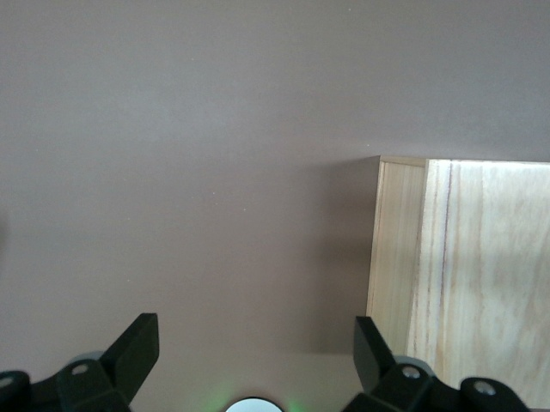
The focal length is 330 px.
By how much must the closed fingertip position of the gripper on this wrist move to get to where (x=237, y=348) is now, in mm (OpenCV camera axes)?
(-73, 227, 528)

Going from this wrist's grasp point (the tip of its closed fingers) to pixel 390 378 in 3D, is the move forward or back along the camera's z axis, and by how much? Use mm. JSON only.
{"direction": "back", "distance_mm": 62}

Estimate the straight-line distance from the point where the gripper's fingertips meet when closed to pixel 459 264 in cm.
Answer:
36.2

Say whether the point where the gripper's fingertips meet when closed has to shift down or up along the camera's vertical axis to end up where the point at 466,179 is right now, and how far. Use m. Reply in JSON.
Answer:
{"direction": "up", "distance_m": 0.099}

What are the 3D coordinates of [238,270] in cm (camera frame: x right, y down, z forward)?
(-7.8, 12.2, 66.4)

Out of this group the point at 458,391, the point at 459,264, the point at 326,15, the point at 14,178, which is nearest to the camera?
the point at 458,391

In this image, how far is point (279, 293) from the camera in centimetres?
67.0

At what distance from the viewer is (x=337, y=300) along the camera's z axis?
0.670 m

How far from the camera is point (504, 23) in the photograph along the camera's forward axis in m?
0.577

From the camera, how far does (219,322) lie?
684 mm

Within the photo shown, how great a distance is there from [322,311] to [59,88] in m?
0.659

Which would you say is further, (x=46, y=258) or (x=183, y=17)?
(x=46, y=258)

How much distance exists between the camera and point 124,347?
0.119 metres

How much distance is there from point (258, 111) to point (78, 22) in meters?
0.356

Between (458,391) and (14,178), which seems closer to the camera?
(458,391)

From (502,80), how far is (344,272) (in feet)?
1.490

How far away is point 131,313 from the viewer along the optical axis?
68.4 cm

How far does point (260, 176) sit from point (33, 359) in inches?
24.69

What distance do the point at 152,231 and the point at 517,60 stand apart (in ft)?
2.438

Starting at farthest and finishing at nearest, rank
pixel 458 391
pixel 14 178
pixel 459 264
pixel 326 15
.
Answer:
1. pixel 14 178
2. pixel 326 15
3. pixel 459 264
4. pixel 458 391

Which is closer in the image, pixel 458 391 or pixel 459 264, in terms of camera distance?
pixel 458 391

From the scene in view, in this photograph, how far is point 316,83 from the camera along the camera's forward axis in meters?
0.601

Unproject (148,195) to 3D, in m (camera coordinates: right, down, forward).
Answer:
(-0.250, -0.028, 0.642)

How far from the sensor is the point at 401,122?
60.9cm

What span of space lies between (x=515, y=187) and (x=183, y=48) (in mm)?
565

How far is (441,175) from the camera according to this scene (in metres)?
0.408

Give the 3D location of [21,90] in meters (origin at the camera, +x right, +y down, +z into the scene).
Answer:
(-0.476, -0.221, 0.613)
